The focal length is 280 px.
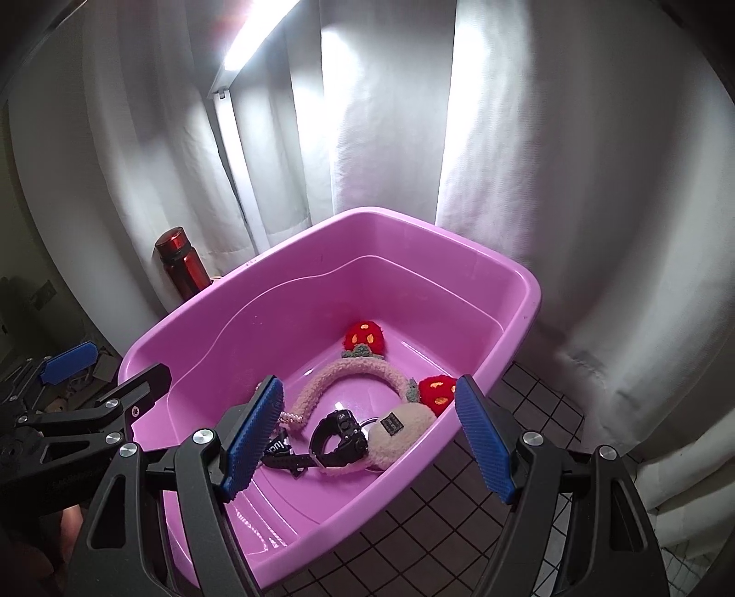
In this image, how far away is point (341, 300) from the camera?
392 mm

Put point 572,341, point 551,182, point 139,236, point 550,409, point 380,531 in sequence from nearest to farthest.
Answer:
point 551,182 → point 380,531 → point 572,341 → point 550,409 → point 139,236

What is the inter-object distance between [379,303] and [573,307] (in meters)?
0.269

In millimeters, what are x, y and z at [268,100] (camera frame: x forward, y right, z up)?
(383, -183, 386)

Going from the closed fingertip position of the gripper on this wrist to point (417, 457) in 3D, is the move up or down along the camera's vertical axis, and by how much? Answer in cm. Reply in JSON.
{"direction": "down", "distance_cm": 3.9}

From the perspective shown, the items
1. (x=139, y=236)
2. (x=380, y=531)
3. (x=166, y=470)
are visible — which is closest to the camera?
(x=166, y=470)

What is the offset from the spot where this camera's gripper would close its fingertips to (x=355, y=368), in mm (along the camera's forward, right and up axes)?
(244, -21, -35)

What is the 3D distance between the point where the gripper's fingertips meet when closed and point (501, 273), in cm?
18.8

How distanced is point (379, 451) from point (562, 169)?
12.35 inches

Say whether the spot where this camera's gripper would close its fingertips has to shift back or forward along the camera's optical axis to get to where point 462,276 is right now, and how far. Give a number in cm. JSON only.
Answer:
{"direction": "forward", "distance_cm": 16.0}

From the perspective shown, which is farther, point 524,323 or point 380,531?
point 380,531

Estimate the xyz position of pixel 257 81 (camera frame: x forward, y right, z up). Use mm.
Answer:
(342, -197, 406)

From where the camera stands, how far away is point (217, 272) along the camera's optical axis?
1.913 feet

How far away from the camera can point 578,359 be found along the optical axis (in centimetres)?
29.5

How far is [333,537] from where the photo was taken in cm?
10.8

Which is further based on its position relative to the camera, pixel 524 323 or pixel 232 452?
pixel 524 323

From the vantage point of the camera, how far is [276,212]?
53.7cm

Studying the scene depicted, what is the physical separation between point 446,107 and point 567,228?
19.9cm

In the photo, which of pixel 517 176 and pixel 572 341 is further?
pixel 572 341

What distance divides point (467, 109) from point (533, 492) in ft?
0.862

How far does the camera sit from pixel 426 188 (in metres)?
0.355

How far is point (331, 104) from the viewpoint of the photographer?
0.872ft

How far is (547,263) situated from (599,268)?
0.067m

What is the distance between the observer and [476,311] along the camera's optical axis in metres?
0.297

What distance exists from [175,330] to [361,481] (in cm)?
26.1

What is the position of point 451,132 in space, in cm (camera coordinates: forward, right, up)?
(22.5, 7.8, 17.5)

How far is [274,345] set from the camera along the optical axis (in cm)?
34.4
